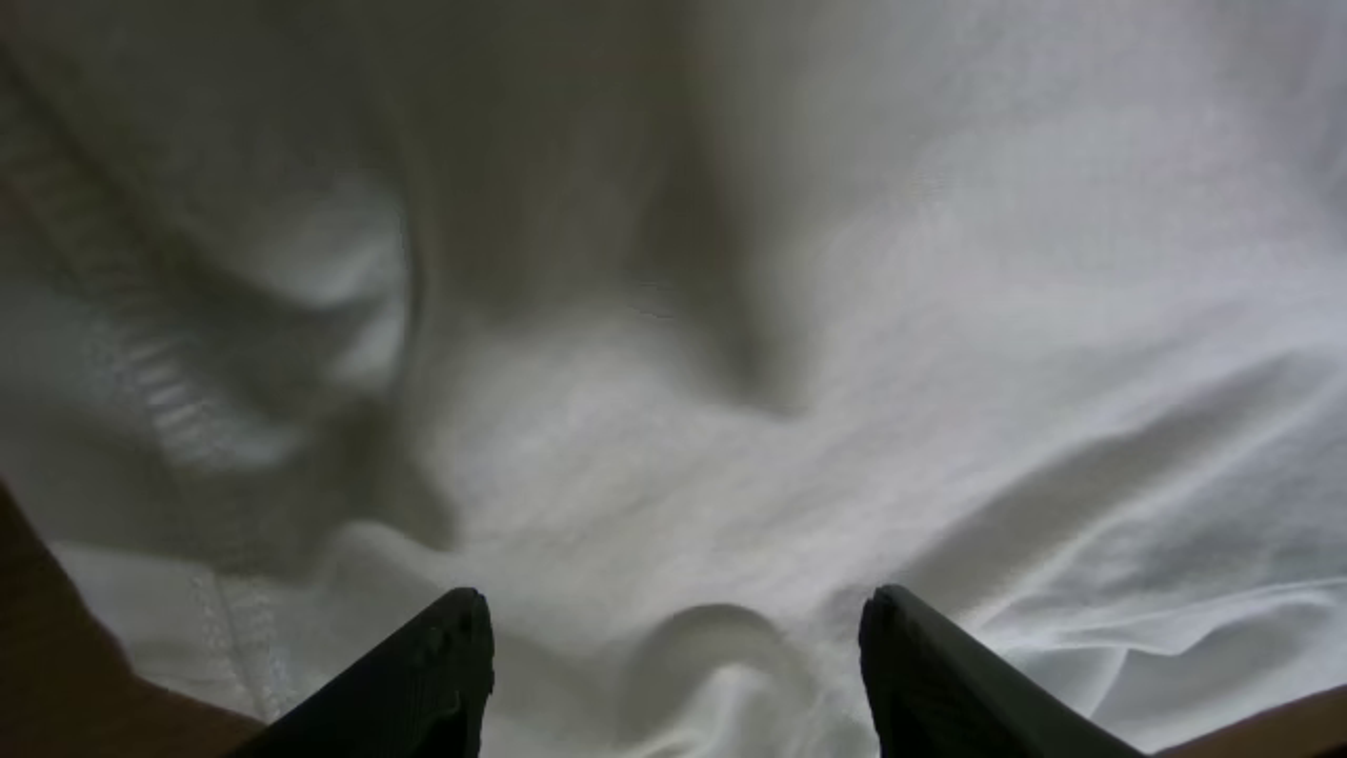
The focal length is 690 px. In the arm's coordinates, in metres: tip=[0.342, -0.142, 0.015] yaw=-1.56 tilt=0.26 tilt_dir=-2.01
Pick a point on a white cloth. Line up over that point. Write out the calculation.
White cloth: at (666, 316)
Spot straight below the gripper: (638, 500)
Offset right in the picture ≈ 0.004 m
Offset up in the picture ≈ 0.035 m
Picture right, in the arm's axes = (cos(yaw), sin(yaw)) = (cos(-1.56), sin(-1.56)) = (0.011, -1.000)
Picture up, in the arm's axes = (-sin(yaw), cos(yaw)) = (1.000, 0.011)
Move = offset right × picture right + offset up × picture up = 0.004 × (0.011, -1.000) + 0.035 × (1.000, 0.011) = (0.035, -0.004) m
New position = tip + move = (0.342, -0.142) + (0.035, -0.004) = (0.377, -0.146) m
Distance to move = √(0.035² + (-0.004)²) = 0.035 m
Lined up to begin with (within 0.02 m)? 0.035 ≥ 0.02, so no
